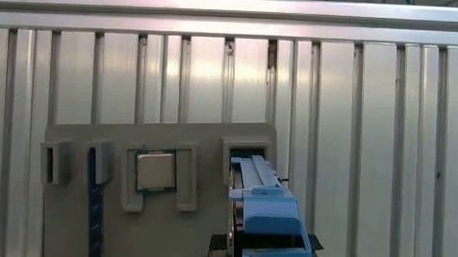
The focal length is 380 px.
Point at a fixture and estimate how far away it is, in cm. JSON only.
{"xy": [71, 207], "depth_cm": 33.0}
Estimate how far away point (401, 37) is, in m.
0.35
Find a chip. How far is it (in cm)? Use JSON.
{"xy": [156, 170], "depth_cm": 32.4}
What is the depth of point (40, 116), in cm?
34.2
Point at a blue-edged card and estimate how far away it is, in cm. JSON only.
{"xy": [95, 207], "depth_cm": 31.6}
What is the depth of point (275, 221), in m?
0.12
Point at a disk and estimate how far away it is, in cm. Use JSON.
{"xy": [268, 246], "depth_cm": 12.3}
